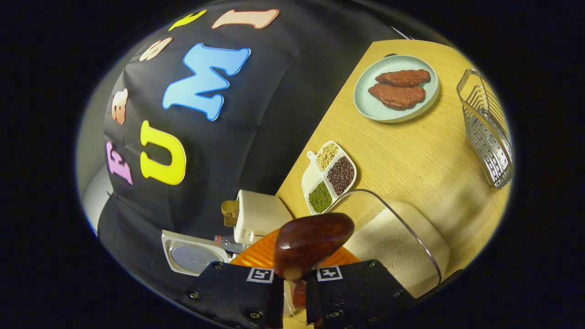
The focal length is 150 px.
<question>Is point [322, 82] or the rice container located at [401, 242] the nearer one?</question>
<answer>The rice container located at [401, 242].</answer>
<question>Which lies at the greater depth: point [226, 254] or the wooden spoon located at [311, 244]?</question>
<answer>Point [226, 254].</answer>
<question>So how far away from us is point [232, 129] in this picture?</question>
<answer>Approximately 0.53m.</answer>
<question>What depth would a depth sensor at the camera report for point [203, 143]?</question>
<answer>Approximately 0.53m.</answer>
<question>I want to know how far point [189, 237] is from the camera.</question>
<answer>Approximately 0.32m.</answer>
